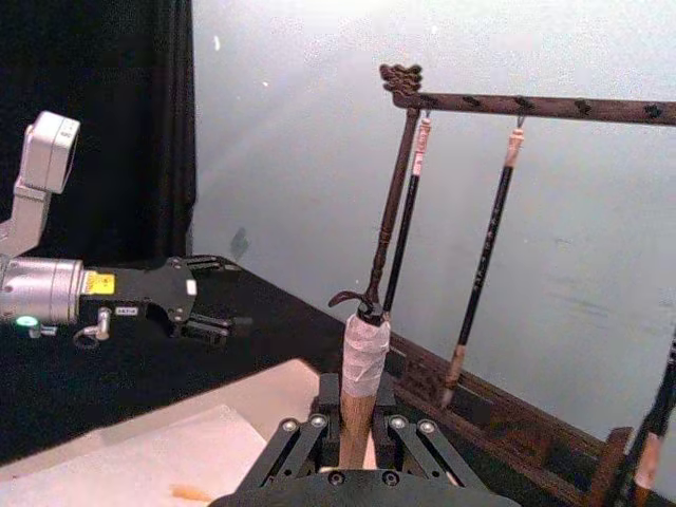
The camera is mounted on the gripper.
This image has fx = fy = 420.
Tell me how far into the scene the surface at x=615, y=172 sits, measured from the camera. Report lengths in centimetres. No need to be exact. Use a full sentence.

Measured from the camera, the surface at x=615, y=172 is 41 centimetres away.

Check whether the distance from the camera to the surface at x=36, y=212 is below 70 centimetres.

yes

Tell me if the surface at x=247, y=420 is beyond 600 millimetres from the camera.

no

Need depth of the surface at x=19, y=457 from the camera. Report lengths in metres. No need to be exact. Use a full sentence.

The camera is separated from the surface at x=19, y=457 by 0.35 metres.

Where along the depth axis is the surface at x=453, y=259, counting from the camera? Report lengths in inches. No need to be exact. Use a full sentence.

The distance from the camera to the surface at x=453, y=259 is 22 inches.

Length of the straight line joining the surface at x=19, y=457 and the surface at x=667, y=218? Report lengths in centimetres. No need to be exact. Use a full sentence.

Between the surface at x=19, y=457 and the surface at x=667, y=218, the distance is 62 centimetres.

